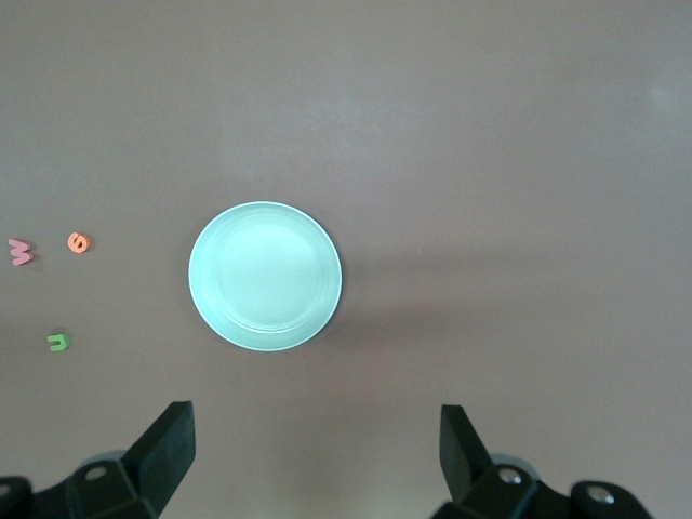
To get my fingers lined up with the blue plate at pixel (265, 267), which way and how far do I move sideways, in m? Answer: left: 0.097
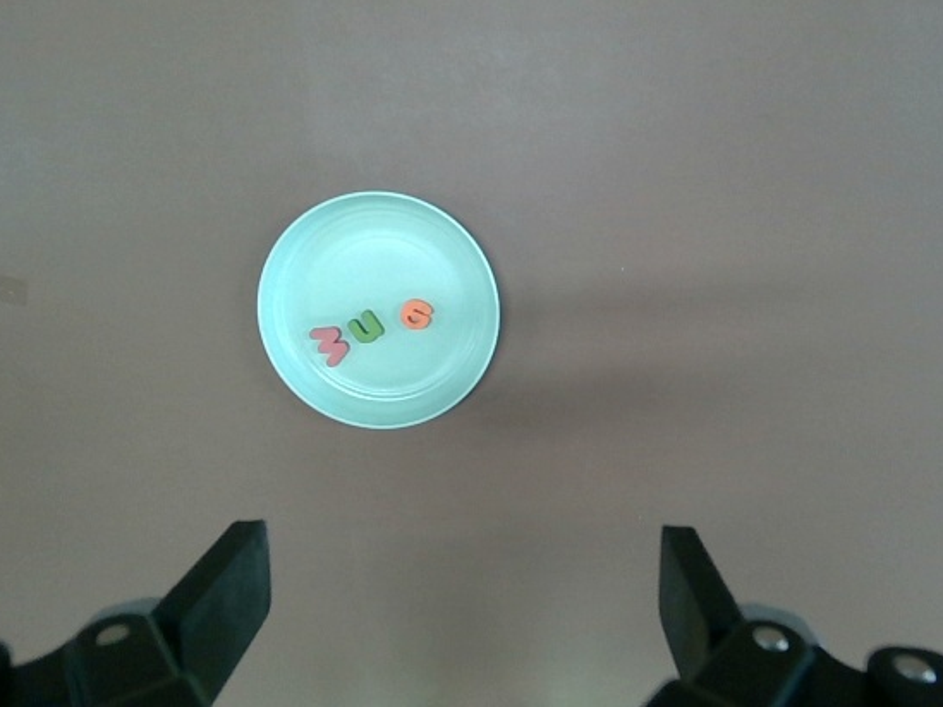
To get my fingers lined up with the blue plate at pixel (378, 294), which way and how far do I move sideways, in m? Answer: left: 0.100
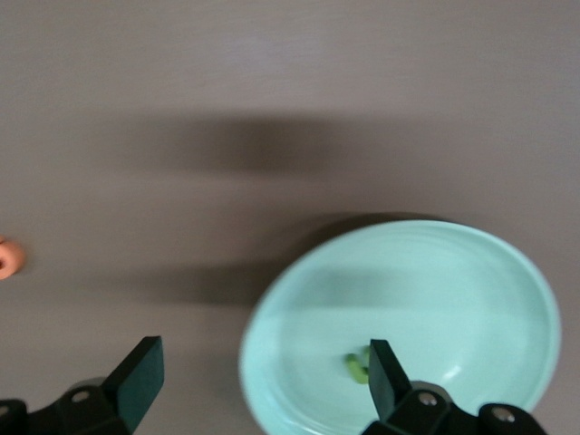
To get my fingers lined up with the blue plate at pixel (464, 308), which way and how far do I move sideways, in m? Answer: right: 0.127
